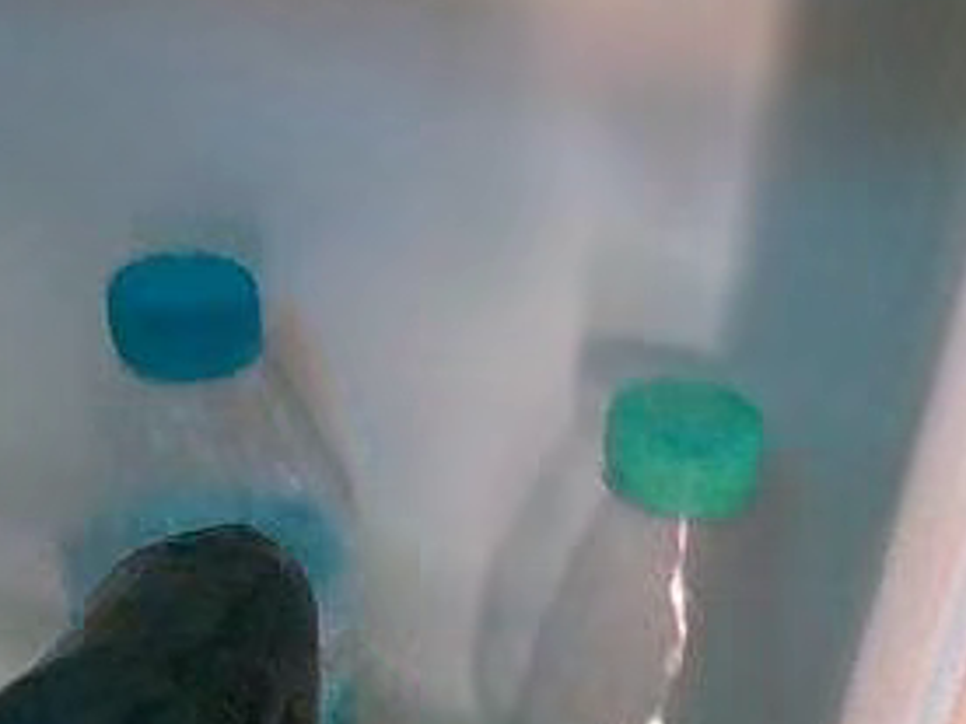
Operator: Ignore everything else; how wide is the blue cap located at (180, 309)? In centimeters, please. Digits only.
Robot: 2.8
